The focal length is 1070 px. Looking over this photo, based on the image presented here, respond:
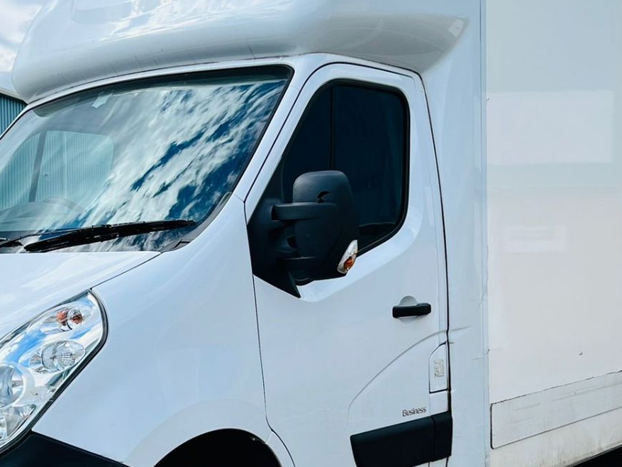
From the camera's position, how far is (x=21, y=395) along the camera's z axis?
308 centimetres

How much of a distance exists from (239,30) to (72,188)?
34.6 inches

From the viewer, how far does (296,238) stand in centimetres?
367

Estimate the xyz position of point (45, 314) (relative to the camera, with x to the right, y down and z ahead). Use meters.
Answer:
(-0.80, 0.24, 3.20)

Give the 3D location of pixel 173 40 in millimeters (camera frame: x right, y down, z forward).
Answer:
(-547, -757, 4312)

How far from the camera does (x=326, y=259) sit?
3.81m

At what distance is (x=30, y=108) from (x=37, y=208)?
2.95ft

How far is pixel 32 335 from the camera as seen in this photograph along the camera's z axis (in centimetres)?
316

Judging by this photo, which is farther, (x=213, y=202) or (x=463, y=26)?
(x=463, y=26)

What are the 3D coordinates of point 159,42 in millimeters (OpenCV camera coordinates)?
(-610, -758, 4360)

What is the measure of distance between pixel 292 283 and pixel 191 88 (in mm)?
947

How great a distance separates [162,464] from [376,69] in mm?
1890

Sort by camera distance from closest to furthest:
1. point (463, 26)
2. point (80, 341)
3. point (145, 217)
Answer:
point (80, 341) < point (145, 217) < point (463, 26)

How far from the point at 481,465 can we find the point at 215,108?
78.3 inches

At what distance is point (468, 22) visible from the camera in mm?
4761

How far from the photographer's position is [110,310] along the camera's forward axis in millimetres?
3242

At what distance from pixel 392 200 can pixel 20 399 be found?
1.88 meters

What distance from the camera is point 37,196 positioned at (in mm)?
4232

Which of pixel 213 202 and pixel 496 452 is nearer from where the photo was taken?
pixel 213 202

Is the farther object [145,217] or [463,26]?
[463,26]

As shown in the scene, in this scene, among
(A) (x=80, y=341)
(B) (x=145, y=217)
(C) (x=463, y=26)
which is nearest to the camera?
(A) (x=80, y=341)

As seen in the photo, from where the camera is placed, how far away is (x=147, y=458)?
324 cm

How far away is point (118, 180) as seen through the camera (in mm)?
4033
